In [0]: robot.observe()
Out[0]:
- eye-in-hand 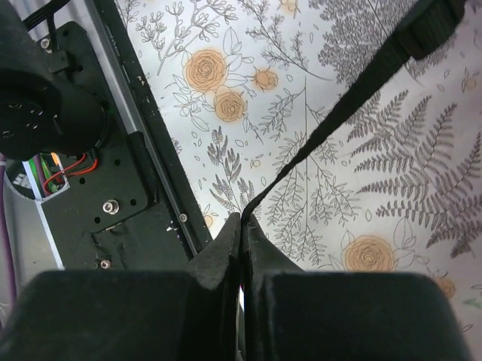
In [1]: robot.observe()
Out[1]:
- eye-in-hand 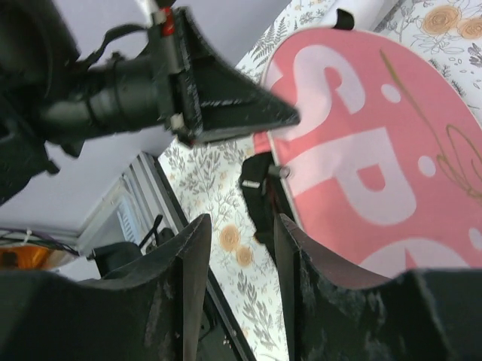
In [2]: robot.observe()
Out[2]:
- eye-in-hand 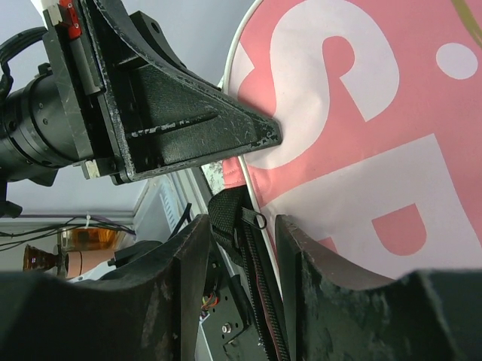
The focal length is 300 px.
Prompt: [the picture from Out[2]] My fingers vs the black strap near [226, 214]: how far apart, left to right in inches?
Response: left 0.3 inches

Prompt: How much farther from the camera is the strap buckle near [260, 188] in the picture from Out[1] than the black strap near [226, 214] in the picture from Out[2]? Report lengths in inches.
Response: 2.5 inches

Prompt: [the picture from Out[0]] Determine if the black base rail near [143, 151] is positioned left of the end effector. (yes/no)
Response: yes

